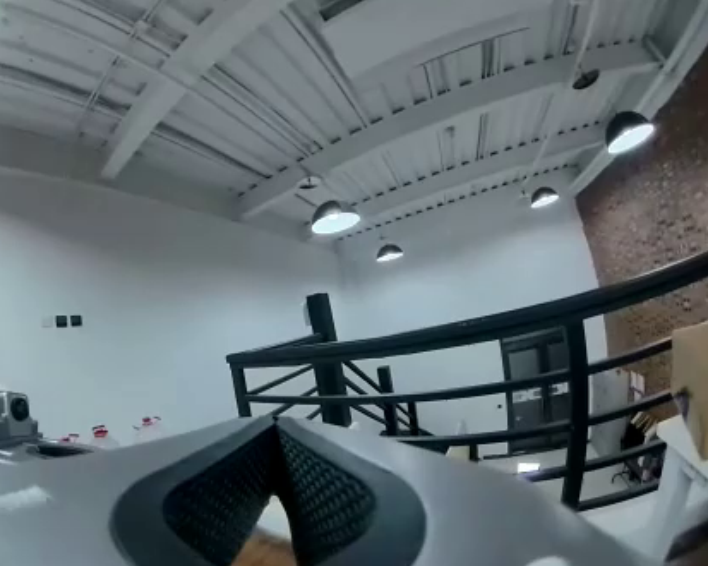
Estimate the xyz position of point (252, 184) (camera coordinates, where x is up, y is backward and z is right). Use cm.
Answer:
(136.1, -318.6, -131.5)

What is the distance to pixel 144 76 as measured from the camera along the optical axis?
3.839ft

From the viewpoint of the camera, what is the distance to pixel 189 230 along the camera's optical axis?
2.52 m

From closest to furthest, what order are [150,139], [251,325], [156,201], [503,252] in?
[150,139] < [156,201] < [251,325] < [503,252]

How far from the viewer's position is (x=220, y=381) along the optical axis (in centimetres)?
250.8

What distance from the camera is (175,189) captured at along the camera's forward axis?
238.0 cm

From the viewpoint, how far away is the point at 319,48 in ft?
5.27

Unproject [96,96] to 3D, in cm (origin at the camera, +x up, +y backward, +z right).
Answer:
(146.6, -105.6, -179.3)

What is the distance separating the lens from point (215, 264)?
110.59 inches

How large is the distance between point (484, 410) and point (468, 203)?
4.57m

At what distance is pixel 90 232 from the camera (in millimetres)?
1455

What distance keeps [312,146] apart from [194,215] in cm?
163.6

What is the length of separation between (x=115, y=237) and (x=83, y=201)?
456 millimetres

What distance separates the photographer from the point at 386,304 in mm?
6330

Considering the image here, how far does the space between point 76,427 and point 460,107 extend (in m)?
4.44

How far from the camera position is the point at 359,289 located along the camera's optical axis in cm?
656.4

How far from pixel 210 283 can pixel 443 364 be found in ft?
17.04

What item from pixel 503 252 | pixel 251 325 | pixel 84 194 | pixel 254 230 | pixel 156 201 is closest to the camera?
pixel 84 194

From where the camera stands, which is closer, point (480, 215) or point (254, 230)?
point (254, 230)

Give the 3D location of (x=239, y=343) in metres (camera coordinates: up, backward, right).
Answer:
(-0.766, -2.914, -1.390)

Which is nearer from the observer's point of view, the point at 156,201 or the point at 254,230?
the point at 156,201

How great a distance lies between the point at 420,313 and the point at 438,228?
1935 millimetres

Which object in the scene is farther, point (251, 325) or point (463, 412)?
point (463, 412)
